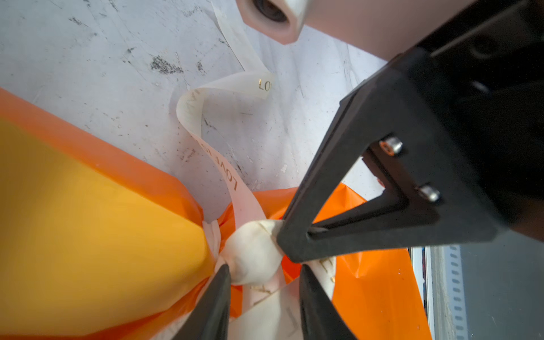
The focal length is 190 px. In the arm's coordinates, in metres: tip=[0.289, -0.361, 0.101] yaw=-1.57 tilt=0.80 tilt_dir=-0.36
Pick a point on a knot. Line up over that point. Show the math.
Knot: at (253, 255)
Where the gripper would land: (265, 278)
Gap right in the image ≈ -0.008 m
Gap up in the image ≈ 0.010 m
Image right, in the arm's axes = (cos(yaw), sin(yaw)) = (cos(-1.57), sin(-1.57)) = (0.001, -1.000)
Image up, in the arm's axes = (-sin(yaw), cos(yaw)) = (1.000, 0.001)
Move = gap right × image right + gap up × image up = -0.008 × (0.001, -1.000) + 0.010 × (1.000, 0.001) = (0.010, 0.008) m
Target = tip + move = (0.289, -0.361) + (0.010, 0.008) = (0.299, -0.353) m
Distance to move = √(0.010² + 0.008²) = 0.013 m
Lined up already (within 0.02 m)? 0.013 < 0.02, so yes
